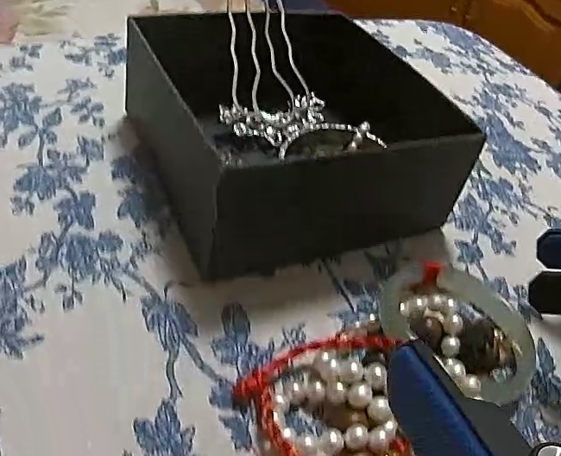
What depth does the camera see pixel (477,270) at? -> 242 millimeters
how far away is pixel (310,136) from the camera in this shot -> 272 millimeters
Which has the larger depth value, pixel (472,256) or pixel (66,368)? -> pixel (472,256)
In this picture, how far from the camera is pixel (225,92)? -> 284 millimeters
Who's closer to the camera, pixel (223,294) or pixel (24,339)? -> pixel (24,339)
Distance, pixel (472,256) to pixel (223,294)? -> 125 millimeters
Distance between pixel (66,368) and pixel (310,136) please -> 167 millimeters
